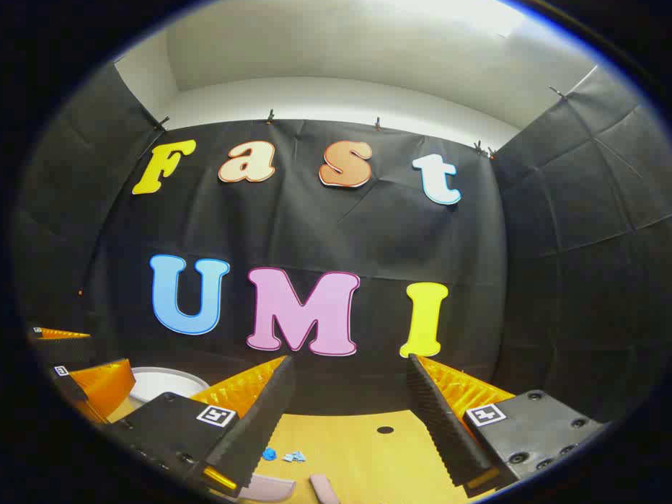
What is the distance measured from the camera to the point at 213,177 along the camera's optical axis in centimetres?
69.6

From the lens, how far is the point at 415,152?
91.0 cm

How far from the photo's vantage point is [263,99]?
3.155ft

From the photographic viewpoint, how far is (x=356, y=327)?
1.960ft

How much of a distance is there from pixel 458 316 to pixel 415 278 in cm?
22.3

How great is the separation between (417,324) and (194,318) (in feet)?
2.134

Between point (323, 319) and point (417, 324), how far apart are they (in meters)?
0.286

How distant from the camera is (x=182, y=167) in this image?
68.6cm

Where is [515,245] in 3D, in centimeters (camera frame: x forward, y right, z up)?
(73.9, 73.5, 3.7)

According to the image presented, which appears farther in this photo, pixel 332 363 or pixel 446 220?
pixel 446 220

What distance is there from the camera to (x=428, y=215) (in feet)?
2.525

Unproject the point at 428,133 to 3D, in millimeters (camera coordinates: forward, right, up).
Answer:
(1061, 508, 768)

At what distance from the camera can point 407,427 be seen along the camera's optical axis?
1.589ft

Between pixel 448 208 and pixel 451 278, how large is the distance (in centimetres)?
32.4

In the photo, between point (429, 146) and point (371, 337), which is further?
point (429, 146)

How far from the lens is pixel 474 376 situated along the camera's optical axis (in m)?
0.609

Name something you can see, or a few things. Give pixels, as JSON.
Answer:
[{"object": "trash", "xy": [297, 456]}, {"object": "bin", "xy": [164, 381]}]
